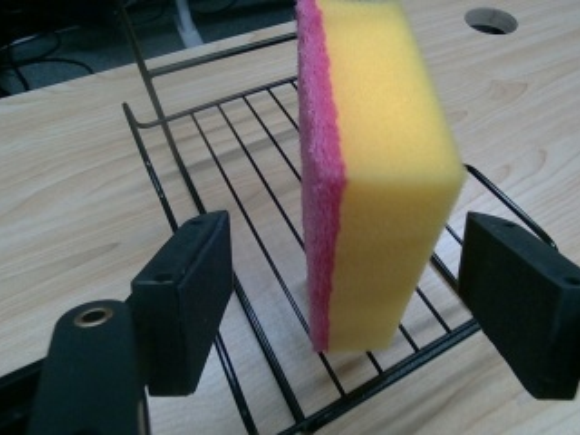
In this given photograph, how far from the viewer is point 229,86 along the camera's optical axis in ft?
1.057

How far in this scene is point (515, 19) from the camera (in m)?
0.371

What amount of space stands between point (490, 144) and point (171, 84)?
0.252 m

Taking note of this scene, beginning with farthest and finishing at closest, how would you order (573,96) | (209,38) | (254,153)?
(209,38), (573,96), (254,153)

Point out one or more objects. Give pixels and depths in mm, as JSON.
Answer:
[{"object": "sponge", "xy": [377, 171], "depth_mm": 72}, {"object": "rack", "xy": [223, 164], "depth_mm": 273}]

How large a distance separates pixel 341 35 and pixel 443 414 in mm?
168

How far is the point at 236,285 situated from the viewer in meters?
0.217

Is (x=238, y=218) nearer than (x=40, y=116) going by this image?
Yes

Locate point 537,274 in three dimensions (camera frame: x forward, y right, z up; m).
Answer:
(0.071, 0.047, -0.011)

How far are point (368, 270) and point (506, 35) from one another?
364 mm

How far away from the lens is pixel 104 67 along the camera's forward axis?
4.806ft

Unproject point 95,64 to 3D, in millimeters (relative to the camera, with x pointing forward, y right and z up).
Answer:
(1482, -718, 566)

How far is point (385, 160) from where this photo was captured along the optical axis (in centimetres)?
7.3

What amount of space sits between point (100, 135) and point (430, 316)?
0.255m

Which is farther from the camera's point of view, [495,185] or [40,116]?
[40,116]

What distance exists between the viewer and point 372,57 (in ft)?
0.303

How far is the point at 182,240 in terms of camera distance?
8.7 centimetres

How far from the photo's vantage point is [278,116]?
298 mm
